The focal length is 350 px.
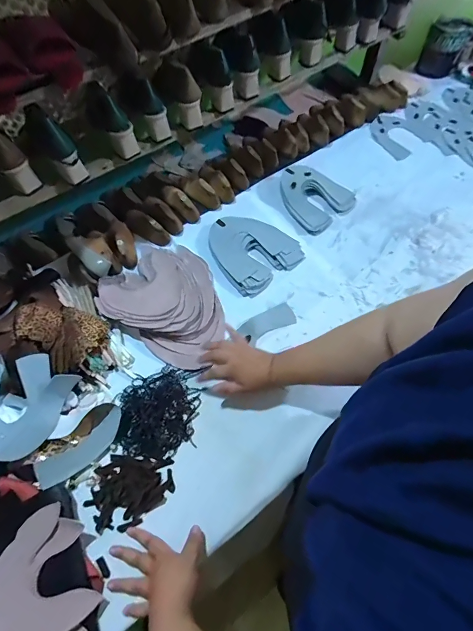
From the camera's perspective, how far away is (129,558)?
537 mm

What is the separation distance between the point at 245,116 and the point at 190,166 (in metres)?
0.304

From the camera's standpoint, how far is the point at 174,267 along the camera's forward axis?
2.463ft

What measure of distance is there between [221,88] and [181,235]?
370mm

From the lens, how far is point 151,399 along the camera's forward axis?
0.635 metres

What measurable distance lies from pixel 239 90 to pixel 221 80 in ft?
0.277

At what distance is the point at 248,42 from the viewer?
80.0 cm

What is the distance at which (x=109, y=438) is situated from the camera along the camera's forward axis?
0.627 meters

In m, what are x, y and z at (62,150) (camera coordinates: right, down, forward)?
(-0.357, -0.340, 0.717)

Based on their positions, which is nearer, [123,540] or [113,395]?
[123,540]

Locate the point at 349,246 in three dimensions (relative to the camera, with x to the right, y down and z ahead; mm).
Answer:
(268, -164, 827)

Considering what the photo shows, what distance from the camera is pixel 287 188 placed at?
0.857m

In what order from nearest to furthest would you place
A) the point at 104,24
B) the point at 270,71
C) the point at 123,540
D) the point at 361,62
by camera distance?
the point at 123,540 → the point at 104,24 → the point at 270,71 → the point at 361,62

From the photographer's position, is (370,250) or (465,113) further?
(465,113)

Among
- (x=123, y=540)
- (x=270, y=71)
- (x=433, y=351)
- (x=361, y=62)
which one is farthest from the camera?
(x=361, y=62)

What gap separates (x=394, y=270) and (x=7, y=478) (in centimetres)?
84.7

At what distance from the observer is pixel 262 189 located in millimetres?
889

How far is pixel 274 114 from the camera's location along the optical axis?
1.224m

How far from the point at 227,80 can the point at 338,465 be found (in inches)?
34.58

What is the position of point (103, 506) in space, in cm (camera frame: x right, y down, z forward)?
(-21.9, 31.4, 57.6)

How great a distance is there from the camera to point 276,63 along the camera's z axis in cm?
91.7

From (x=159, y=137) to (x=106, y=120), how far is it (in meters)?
0.118

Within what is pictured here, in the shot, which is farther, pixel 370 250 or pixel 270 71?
pixel 270 71
